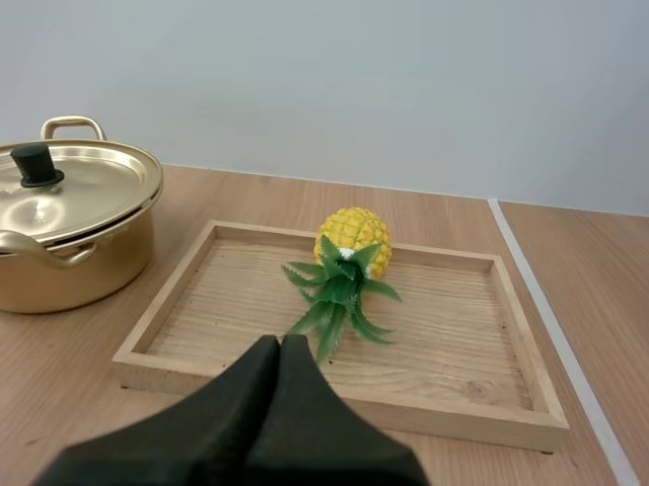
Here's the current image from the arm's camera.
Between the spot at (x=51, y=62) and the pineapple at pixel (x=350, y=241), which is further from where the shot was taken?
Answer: the spot at (x=51, y=62)
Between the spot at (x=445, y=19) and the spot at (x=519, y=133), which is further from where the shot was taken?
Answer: the spot at (x=519, y=133)
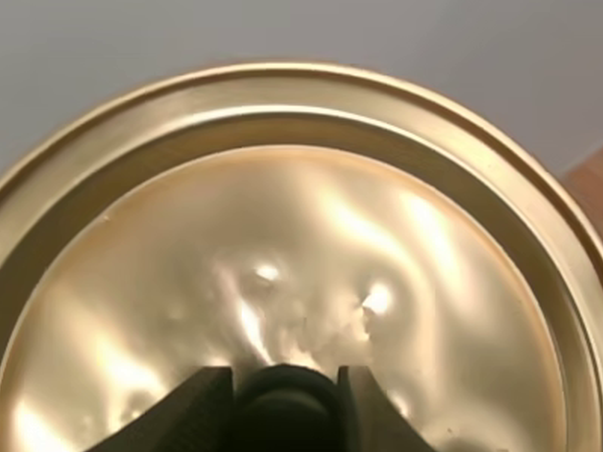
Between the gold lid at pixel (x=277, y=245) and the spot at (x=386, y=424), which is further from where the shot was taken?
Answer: the gold lid at pixel (x=277, y=245)
